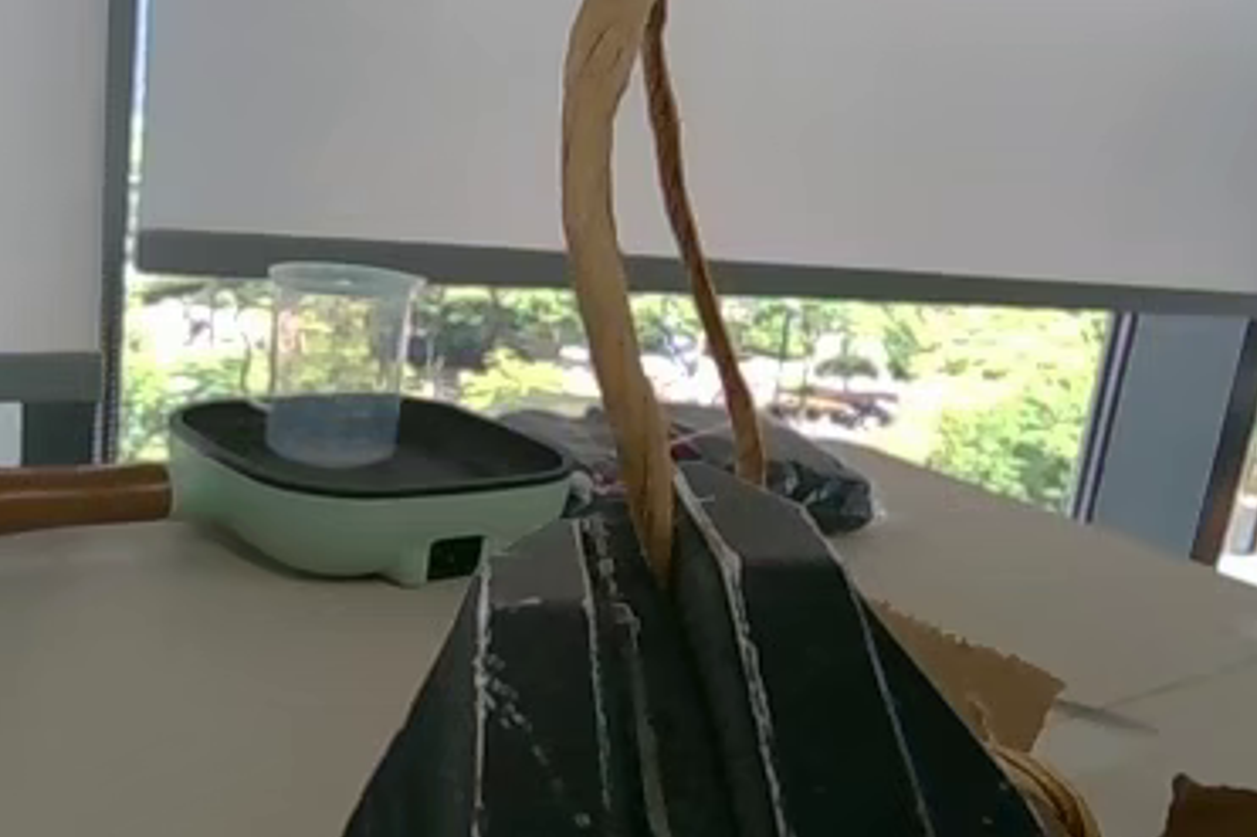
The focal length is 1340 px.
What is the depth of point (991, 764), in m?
0.065
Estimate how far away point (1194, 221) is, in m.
1.172
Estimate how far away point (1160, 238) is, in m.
1.161
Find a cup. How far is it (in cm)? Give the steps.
Location: (340, 340)
Opposite edges: (273, 363), (402, 366)
Span in the image = sqrt((402 - 273)^2 + (366 - 363)^2) = 129 px
Real span: about 6.4 cm
Distance = focal length * real span / span in the image = 1340 * 6.4 / 129 = 66.5 cm
